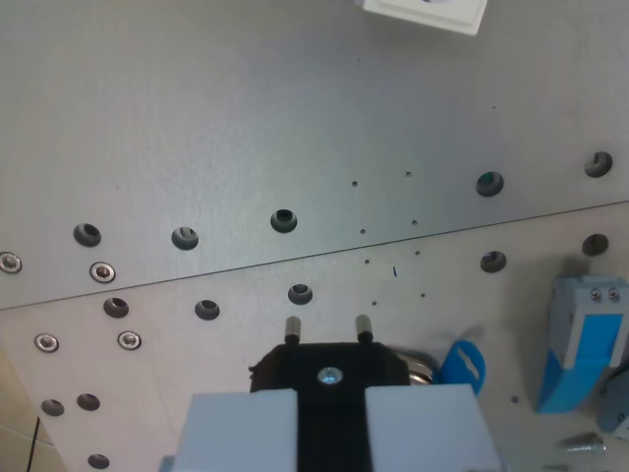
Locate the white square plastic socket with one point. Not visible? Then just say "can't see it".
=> (424, 14)
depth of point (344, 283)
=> 0.433 m
